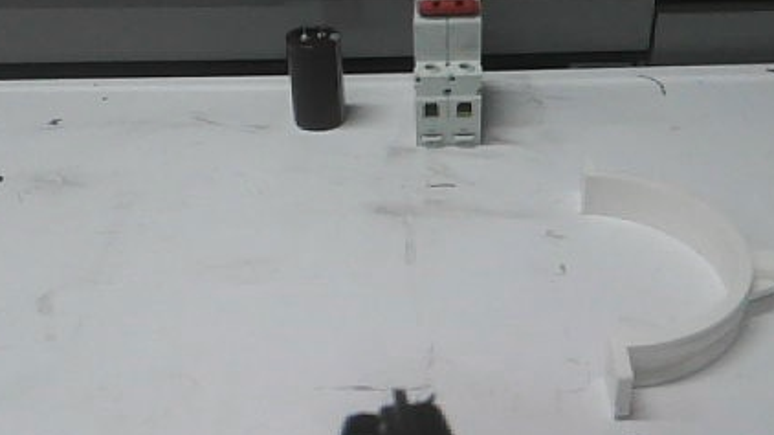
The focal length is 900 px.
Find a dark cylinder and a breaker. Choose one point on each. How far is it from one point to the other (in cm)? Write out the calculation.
Dark cylinder: at (310, 46), depth ≈ 48.7 cm
Breaker: at (446, 22), depth ≈ 46.4 cm
Gap in the image plane ≈ 7.2 cm
Depth gap = 48.7 − 46.4 = 2.3 cm
Distance = √(gap in the image plane² + depth gap²) = √(7.2² + 2.3²) = 7.6 cm
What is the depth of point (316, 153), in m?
0.49
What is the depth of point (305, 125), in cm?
51.3
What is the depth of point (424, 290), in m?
0.39
